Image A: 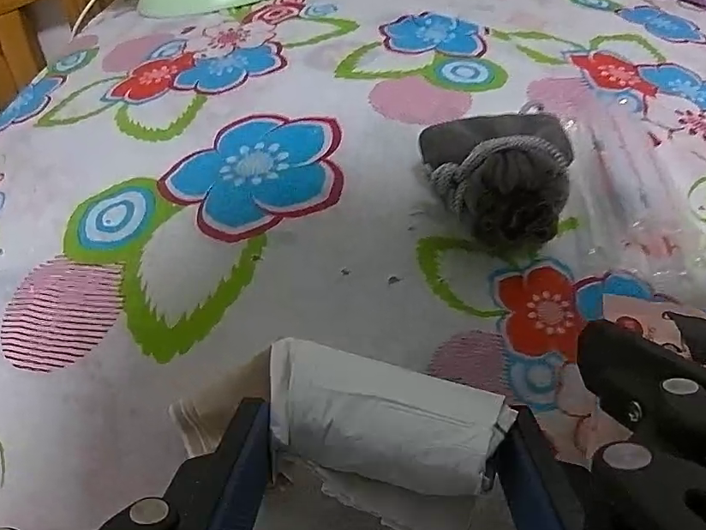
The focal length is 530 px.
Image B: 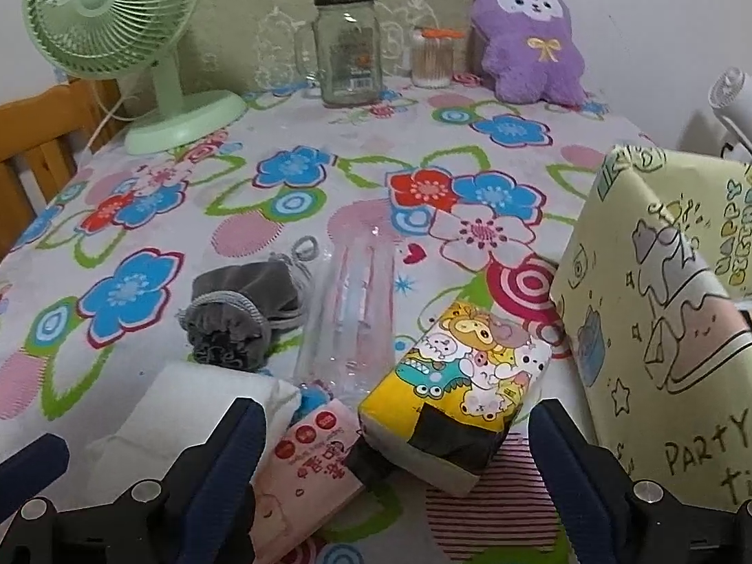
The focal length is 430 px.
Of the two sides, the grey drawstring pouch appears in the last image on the left.
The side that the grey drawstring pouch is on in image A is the right.
